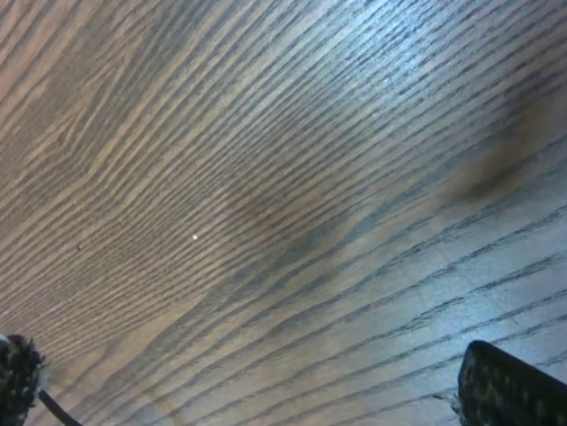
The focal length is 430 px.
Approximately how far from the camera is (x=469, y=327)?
0.143 meters

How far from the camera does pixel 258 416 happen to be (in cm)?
19.5

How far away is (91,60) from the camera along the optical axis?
0.157m

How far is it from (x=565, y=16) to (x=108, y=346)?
0.747 feet

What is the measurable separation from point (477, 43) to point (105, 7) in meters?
0.123

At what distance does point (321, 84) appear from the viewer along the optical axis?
5.14 inches

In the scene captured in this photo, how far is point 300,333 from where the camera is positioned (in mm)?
169

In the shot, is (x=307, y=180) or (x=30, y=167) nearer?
(x=307, y=180)

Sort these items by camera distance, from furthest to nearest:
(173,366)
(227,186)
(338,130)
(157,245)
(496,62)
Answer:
1. (173,366)
2. (157,245)
3. (227,186)
4. (338,130)
5. (496,62)

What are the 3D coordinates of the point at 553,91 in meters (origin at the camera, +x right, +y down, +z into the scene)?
(0.068, -0.031, 0.111)

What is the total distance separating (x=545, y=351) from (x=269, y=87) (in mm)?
120

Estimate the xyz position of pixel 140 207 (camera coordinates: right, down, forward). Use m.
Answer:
(-0.060, -0.002, 0.175)

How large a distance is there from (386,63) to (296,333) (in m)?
0.105

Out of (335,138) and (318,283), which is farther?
(318,283)

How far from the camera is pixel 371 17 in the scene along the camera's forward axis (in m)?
0.119

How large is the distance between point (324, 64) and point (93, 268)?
144 mm

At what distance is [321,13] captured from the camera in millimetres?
123

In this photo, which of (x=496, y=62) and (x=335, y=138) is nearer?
(x=496, y=62)

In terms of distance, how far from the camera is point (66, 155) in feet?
0.588

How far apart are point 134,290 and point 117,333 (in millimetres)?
34

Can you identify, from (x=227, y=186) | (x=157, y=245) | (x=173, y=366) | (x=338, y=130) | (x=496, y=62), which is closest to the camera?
(x=496, y=62)

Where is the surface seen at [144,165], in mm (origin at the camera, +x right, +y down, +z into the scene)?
(-55, -19, 166)

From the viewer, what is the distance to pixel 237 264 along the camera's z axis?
16.7cm
